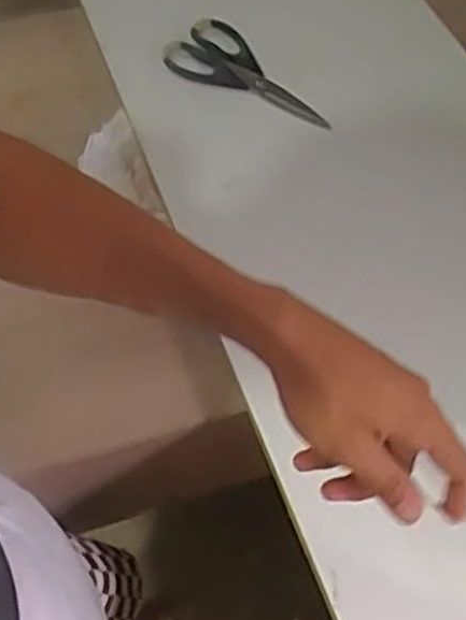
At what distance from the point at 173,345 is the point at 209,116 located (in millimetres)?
273

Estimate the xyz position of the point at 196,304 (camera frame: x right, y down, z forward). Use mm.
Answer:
(-21, -3, 414)

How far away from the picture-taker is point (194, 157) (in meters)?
0.799

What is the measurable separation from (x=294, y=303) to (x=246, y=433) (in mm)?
283

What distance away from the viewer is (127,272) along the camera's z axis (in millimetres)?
416

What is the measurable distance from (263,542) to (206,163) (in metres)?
0.743

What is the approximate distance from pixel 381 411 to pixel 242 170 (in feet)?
1.404

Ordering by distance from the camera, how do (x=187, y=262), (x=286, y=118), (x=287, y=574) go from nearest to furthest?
1. (x=187, y=262)
2. (x=286, y=118)
3. (x=287, y=574)

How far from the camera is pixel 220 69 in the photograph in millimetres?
802

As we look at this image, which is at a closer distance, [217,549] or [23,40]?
[23,40]

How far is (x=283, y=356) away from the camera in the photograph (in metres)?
0.400

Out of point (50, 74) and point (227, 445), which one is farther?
point (50, 74)

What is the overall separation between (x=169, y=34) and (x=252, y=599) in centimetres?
94.1

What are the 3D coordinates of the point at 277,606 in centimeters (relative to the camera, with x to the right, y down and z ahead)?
(7.5, 50.7, 126.6)

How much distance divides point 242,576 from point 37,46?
3.050ft

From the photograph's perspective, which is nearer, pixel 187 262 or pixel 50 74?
pixel 187 262

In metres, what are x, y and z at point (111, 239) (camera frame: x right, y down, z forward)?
(-0.069, -0.040, 0.417)

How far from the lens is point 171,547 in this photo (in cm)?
133.0

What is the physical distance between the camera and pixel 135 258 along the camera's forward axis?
415 millimetres

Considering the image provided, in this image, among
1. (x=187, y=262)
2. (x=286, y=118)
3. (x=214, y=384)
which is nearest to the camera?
(x=187, y=262)

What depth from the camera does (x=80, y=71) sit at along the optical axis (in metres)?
0.803

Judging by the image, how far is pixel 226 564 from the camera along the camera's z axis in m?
1.302

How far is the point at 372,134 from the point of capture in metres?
0.819
